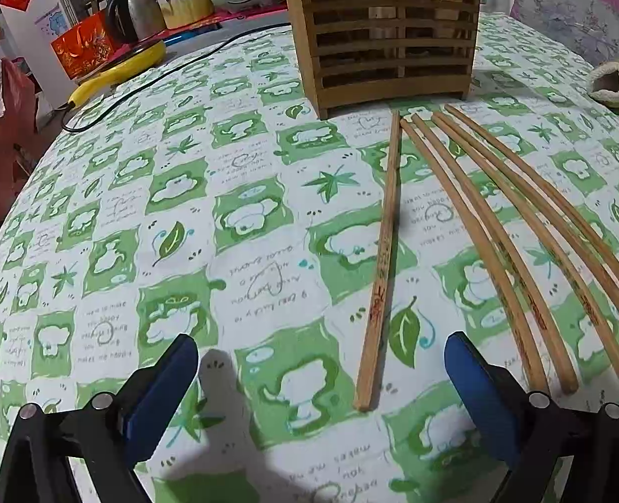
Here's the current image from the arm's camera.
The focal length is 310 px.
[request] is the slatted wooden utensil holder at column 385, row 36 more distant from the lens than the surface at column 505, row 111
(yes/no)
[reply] No.
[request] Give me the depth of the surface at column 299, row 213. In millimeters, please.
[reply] Around 161 mm.
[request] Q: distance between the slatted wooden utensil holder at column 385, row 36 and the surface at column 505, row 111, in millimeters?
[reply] Around 124 mm.
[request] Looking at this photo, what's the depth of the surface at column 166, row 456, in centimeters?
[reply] Around 9.3 cm.
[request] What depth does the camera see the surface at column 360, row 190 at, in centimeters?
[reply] Around 16.6 cm.
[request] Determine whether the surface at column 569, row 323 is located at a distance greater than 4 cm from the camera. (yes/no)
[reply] Yes.
